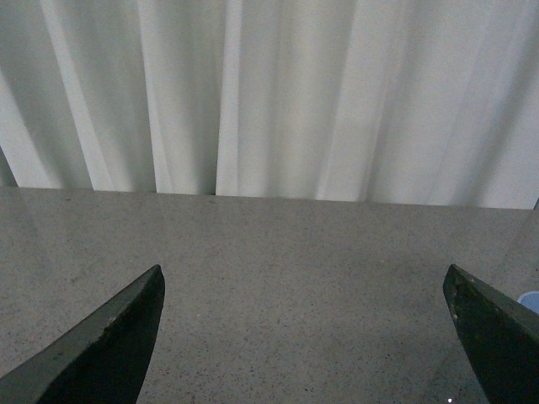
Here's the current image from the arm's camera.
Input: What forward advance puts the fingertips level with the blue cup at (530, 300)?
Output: 17.4cm
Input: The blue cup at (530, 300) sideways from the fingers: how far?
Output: right: 26.5cm
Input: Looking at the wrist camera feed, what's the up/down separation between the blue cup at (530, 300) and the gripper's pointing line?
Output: down: 18.9cm
